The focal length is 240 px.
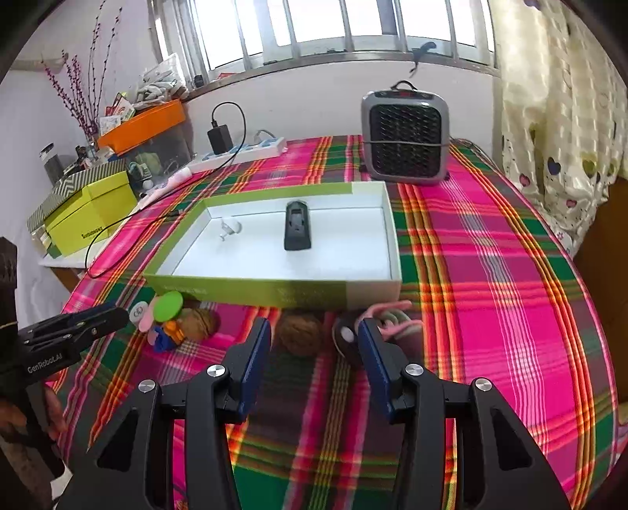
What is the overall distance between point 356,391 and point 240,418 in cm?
9.5

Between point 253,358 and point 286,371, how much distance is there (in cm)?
8.0

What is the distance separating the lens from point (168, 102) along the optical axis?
45.7cm

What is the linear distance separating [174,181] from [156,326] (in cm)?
41.2

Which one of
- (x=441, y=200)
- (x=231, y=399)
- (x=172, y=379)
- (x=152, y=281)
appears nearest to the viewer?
(x=231, y=399)

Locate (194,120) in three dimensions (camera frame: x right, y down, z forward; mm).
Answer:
(-367, -444, 591)

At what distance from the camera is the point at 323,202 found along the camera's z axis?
279mm

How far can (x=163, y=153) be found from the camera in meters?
0.534

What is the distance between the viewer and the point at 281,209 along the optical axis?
0.295m

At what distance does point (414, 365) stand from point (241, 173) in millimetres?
451

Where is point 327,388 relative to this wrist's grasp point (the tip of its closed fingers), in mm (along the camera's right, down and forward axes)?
(9, 45, 13)

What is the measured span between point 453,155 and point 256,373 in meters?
0.498

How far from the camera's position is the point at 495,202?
0.839 feet

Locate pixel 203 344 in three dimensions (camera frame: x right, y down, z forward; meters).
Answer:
(-0.090, 0.068, 0.180)

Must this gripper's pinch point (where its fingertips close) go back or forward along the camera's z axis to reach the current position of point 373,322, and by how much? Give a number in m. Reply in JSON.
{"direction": "back", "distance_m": 0.019}

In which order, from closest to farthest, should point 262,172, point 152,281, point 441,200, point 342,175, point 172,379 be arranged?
point 172,379, point 152,281, point 441,200, point 342,175, point 262,172

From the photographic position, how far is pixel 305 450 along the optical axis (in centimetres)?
11.3

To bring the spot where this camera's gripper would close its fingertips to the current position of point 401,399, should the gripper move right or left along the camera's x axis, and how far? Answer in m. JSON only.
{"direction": "right", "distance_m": 0.029}

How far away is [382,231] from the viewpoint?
0.788 ft

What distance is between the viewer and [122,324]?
0.153 metres

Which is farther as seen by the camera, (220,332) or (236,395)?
(220,332)

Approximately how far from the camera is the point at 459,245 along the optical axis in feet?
0.689

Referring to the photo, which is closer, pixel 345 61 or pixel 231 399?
pixel 231 399

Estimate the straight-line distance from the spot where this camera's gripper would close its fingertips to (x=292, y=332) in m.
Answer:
0.026

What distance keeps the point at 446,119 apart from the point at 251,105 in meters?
0.534

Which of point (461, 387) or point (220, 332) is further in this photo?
point (220, 332)

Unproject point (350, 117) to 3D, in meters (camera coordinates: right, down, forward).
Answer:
(0.101, -0.381, 0.543)
